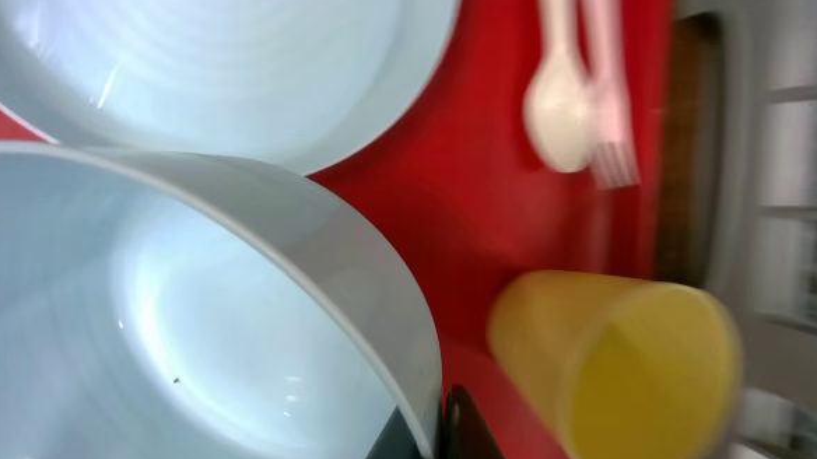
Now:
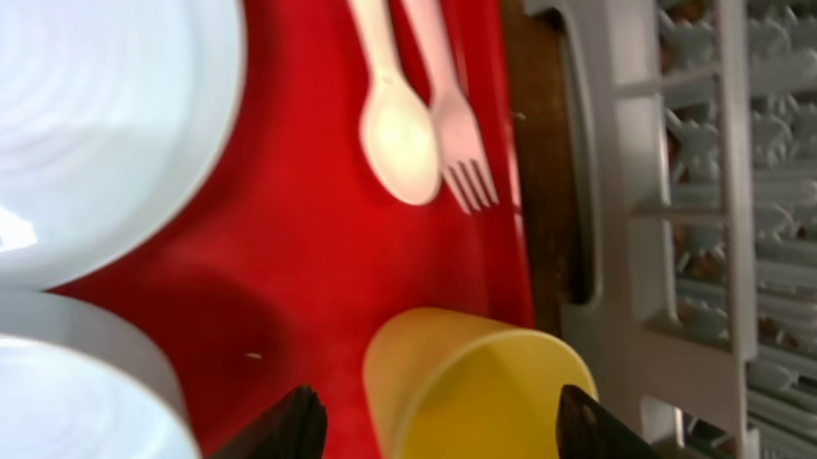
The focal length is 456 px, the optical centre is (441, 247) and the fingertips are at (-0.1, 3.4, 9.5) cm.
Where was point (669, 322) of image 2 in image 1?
[788, 317]
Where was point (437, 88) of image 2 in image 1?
[603, 70]
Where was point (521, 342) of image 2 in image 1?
[673, 298]
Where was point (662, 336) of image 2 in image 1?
[780, 327]
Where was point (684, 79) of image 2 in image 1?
out of view
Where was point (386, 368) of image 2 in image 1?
[533, 323]
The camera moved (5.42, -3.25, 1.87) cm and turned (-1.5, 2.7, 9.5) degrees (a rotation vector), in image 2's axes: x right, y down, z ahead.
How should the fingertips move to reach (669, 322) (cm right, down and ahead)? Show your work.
Match in image 1: (788, 317)
Lens distortion: small
Without the rotation = (788, 317) rotated by (1.5, -2.7, -9.5) degrees = (760, 248)
Shift in x = 760 - 669 = 91 px
Pixels from centre = 760 - 441 = 319 px
Depth = (focal length * move right - pixels from centre * move ahead) / shift = (456 * 5.42 - 319 * 1.87) / 91 = (2471.52 - 596.53) / 91 = 1874.99 / 91 = 20.6 cm
Right of the camera ~ 10.5 cm
Down from the camera ~ 3.4 cm
From the fingertips = (right, down, depth) - fingertips = (10.5, 3.4, 20.6) - (-0.1, 3.4, 9.5) = (10.6, 0.0, 11.1) cm
Between the fingers? no
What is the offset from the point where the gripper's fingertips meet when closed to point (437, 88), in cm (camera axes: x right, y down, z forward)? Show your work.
Match in image 1: (603, 70)
Lens distortion: small
Without the rotation = (603, 70) rotated by (1.5, -2.7, -9.5) degrees = (549, 36)
Shift in x = 549 - 437 = 112 px
Pixels from centre = 549 - 441 = 108 px
Depth = (focal length * move right - pixels from centre * move ahead) / shift = (456 * 5.42 - 108 * 1.87) / 112 = (2471.52 - 201.96) / 112 = 2269.56 / 112 = 20.3 cm
Right of the camera = (x - centre x) * depth / focal length = (437 - 441) * 20.3 / 456 = -0.2 cm
Down from the camera = (y - centre y) * depth / focal length = (88 - 247) * 20.3 / 456 = -7.1 cm
From the fingertips = (right, down, depth) - fingertips = (-0.2, -7.1, 20.3) - (-0.1, 3.4, 9.5) = (-0.1, -10.5, 10.8) cm
Between the fingers? no
